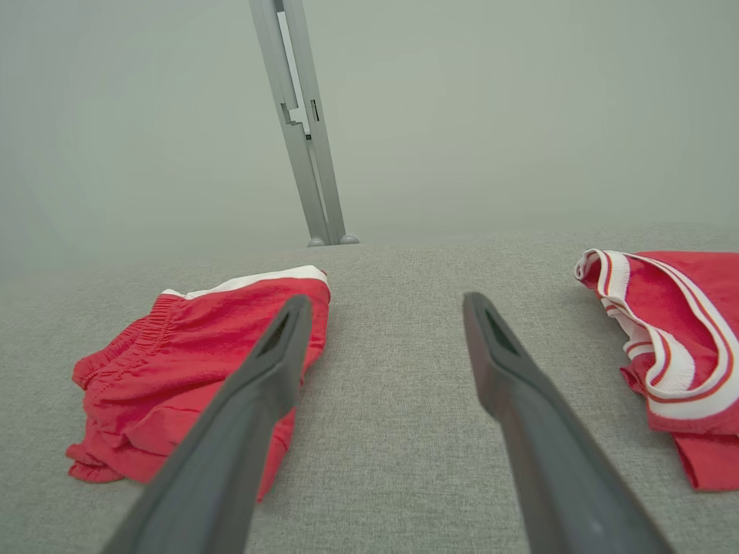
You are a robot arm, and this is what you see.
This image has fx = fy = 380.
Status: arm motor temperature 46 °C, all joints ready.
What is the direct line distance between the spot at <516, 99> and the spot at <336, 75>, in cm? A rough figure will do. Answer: approximately 30 centimetres
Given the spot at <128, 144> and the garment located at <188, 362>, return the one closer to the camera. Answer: the garment located at <188, 362>
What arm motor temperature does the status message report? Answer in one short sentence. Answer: The arm motor temperature is 46 °C.
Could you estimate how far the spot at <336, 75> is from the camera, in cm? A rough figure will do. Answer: approximately 63 centimetres
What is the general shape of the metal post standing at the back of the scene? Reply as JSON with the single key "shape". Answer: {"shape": "long, narrow and straight"}
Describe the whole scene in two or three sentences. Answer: Two crumpled pieces of red and white fabric lie on a grey textured surface, one on the left and one at the right edge. A pair of grey gripper fingers reaches in from the bottom of the view. Behind the surface, a metal post stands in front of a plain pale wall.
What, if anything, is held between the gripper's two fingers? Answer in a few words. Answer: Nothing, it is empty
